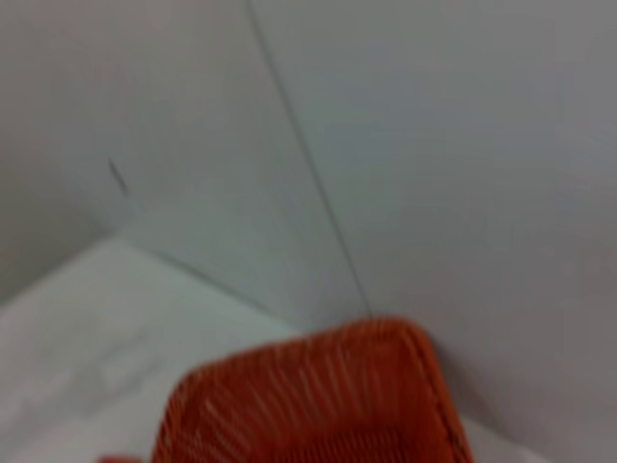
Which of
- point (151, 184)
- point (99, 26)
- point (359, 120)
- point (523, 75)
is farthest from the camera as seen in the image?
point (151, 184)

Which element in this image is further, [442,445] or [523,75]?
[442,445]

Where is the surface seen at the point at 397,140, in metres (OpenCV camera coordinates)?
(0.044, -0.049, 0.310)

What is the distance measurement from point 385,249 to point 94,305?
0.518 metres

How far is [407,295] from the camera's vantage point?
0.410m

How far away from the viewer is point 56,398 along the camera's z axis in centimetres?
63.9

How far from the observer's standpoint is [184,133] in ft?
1.600

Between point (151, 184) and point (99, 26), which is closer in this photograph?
point (99, 26)

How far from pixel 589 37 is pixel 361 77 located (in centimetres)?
12.0

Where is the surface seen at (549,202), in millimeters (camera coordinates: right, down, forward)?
(107, -14, 268)

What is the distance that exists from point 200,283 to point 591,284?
52.9 centimetres

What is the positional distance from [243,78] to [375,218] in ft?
0.402

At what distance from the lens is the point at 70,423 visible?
0.597 meters

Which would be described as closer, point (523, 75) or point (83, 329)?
point (523, 75)

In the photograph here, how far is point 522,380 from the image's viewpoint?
1.245 ft

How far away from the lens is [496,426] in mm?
445

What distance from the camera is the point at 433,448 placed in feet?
1.282

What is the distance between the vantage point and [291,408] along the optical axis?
482 millimetres

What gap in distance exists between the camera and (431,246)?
352 mm

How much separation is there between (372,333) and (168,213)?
0.314 metres

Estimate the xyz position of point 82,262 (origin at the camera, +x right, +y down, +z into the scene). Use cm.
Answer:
(-35.2, 4.5, 88.9)

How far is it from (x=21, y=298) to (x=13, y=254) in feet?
0.387

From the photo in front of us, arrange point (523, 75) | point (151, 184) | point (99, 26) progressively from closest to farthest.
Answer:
point (523, 75), point (99, 26), point (151, 184)
